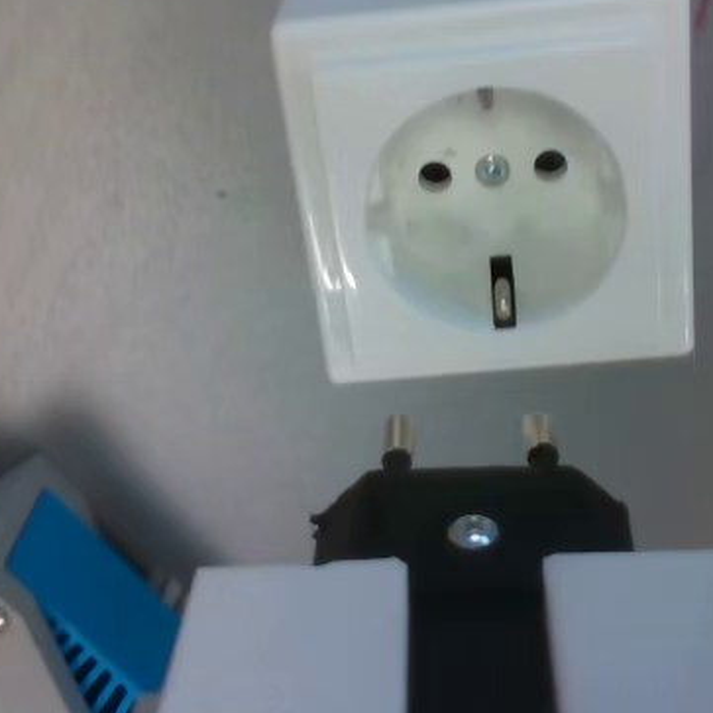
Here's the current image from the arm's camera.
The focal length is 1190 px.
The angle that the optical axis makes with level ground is 59°.
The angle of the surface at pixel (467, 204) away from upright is 88°.
